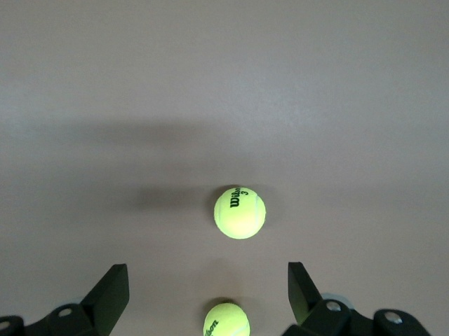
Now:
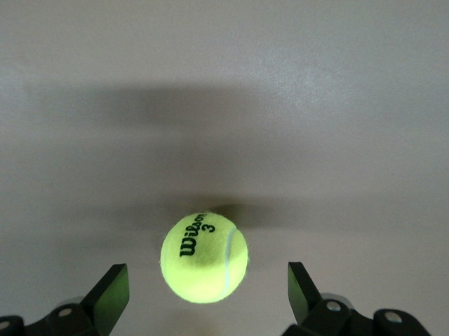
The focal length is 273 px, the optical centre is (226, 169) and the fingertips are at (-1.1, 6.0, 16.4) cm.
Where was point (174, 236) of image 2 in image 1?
[224, 198]
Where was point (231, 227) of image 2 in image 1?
[255, 194]
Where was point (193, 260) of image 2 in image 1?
[239, 209]
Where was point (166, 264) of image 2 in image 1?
[221, 213]
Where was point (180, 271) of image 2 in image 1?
[230, 215]
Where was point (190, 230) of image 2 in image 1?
[234, 194]
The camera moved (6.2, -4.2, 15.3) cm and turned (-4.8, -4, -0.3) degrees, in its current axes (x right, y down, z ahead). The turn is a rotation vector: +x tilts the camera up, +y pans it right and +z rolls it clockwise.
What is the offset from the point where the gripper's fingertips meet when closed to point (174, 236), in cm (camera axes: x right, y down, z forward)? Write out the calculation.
Match in image 1: (224, 198)
Lens distortion: small
Corrected for the turn = (224, 198) rotated by (4.8, 4, 0.3) degrees = (243, 175)
Disparity in x = 243 − 174 = 69 px
Pixels from centre = 243 − 226 = 17 px
Depth = (focal length × move right − pixels from centre × move ahead) / disparity = (273 × 6.2 − 17 × 15.3) / 69 = (1692.6 − 260.1) / 69 = 1432.5 / 69 = 20.8 cm
Right of the camera = (x − centre x) × depth / focal length = (174 − 226) × 20.8 / 273 = -4.0 cm
Down from the camera = (y − centre y) × depth / focal length = (236 − 169) × 20.8 / 273 = 5.1 cm
Offset = (right, down, depth) − fingertips = (-4.0, 5.1, 20.8) − (-1.1, 6.0, 16.4) = (-2.9, -0.9, 4.4) cm
Would closing now pinch that exact spot? no
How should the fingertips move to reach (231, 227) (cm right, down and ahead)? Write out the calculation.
Match in image 1: (255, 194)
Lens distortion: small
Corrected for the turn = (255, 194) rotated by (4.8, 4, 0.3) degrees = (274, 171)
Disparity in y = 171 − 227 = -56 px
Pixels from centre = 171 − 169 = 2 px
Depth = (focal length × move down − pixels from centre × move ahead) / disparity = (273 × (-4.2) − 2 × 15.3) / (-56) = (-1146.6 − 30.6) / (-56) = -1177.2 / (-56) = 21.0 cm
Right of the camera = (x − centre x) × depth / focal length = (231 − 226) × 21.0 / 273 = 0.4 cm
Down from the camera = (y − centre y) × depth / focal length = (227 − 169) × 21.0 / 273 = 4.5 cm
Offset = (right, down, depth) − fingertips = (0.4, 4.5, 21.0) − (-1.1, 6.0, 16.4) = (1.5, -1.5, 4.6) cm
Would closing now pinch that exact spot? no
